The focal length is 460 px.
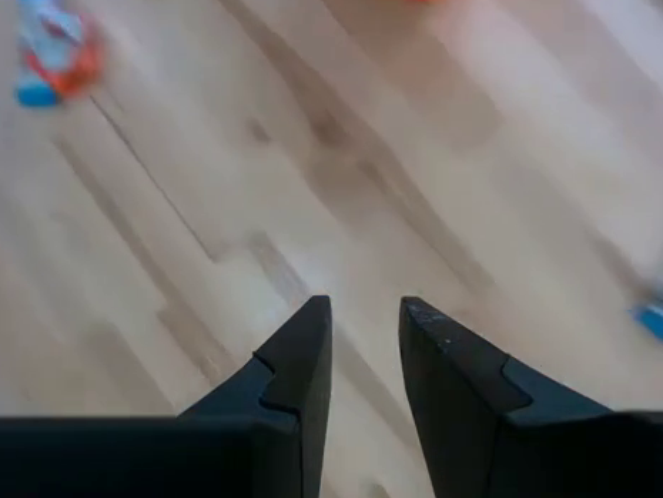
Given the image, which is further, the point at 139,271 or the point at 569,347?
the point at 139,271

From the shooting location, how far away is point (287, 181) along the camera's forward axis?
32.6 cm

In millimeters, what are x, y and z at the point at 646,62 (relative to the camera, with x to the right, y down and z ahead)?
(206, -122, 299)

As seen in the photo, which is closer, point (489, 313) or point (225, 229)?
point (489, 313)

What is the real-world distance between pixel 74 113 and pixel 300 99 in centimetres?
17.2

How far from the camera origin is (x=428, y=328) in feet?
0.280

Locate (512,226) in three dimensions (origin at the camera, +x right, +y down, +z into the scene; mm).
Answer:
(120, -15, 307)

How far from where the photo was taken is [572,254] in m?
0.302

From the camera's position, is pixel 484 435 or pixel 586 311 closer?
pixel 484 435

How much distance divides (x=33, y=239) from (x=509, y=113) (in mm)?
357

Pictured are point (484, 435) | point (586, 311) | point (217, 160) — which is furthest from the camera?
point (217, 160)

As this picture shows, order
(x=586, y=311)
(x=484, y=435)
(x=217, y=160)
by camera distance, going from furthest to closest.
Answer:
(x=217, y=160) → (x=586, y=311) → (x=484, y=435)

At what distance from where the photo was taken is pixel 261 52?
1.085 ft

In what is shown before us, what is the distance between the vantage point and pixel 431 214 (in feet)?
1.030

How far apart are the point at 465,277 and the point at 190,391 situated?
20.9 cm

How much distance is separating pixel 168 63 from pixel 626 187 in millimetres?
328

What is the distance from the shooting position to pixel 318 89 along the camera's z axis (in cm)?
32.5

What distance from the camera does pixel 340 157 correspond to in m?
0.322

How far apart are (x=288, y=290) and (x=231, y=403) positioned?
26.3cm

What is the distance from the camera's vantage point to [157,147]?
1.110 feet

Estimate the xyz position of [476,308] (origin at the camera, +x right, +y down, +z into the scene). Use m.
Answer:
(0.097, 0.040, 0.309)

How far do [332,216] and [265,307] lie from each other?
7.9cm

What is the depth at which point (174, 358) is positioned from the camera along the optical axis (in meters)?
0.333
